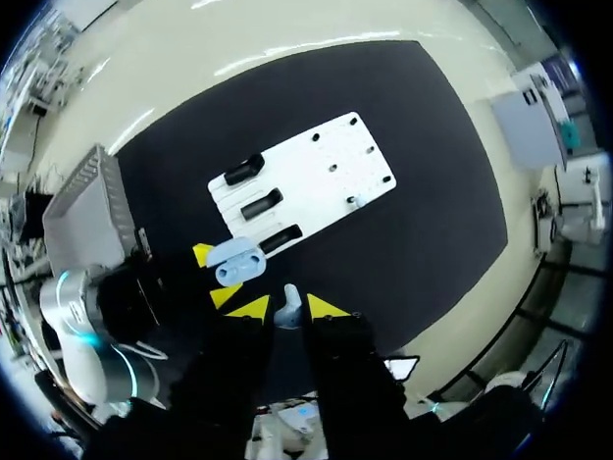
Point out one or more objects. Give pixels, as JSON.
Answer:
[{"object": "small pale-blue earbud", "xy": [288, 310]}]

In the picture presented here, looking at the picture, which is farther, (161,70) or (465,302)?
(465,302)

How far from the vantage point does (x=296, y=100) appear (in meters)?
0.33

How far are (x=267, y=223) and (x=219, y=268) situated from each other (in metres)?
0.16

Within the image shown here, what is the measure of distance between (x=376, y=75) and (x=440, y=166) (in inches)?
9.56

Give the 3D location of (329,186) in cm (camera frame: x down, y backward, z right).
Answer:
(-7.1, -33.5, 3.7)

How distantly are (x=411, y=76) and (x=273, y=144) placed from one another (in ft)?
1.27

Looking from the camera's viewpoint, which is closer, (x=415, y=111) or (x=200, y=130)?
(x=200, y=130)

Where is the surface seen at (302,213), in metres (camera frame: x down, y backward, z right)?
(-0.027, -0.332, -0.006)

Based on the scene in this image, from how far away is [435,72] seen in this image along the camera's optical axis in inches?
14.18

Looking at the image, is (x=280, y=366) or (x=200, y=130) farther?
(x=280, y=366)

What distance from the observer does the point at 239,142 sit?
1.046ft

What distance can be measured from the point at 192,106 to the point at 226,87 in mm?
75

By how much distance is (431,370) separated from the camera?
85.5 cm

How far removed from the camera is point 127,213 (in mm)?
293

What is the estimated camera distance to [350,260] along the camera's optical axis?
13.67 inches

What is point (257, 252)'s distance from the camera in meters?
0.18

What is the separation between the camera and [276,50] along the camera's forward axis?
317 mm
